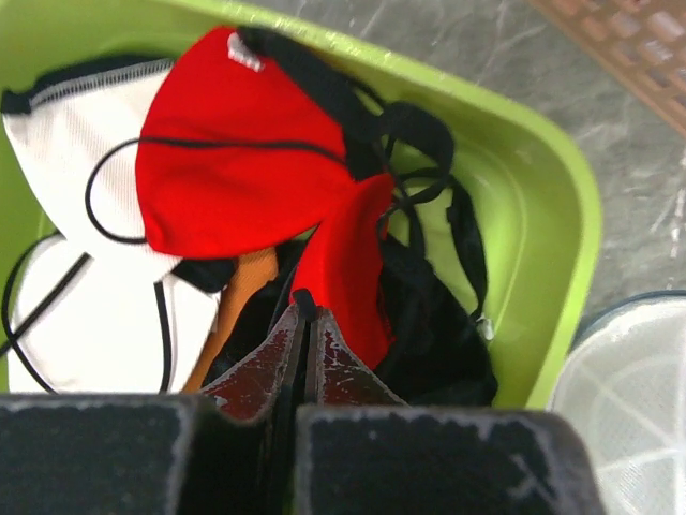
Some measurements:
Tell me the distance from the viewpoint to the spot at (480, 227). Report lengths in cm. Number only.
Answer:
29.3
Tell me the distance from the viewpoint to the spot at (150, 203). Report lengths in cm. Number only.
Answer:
25.8
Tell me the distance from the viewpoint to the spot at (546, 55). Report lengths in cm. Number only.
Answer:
27.8
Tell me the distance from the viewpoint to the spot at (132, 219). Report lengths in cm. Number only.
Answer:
27.1
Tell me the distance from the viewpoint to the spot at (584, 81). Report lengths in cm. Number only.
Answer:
27.6
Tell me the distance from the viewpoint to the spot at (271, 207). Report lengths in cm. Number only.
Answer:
27.6
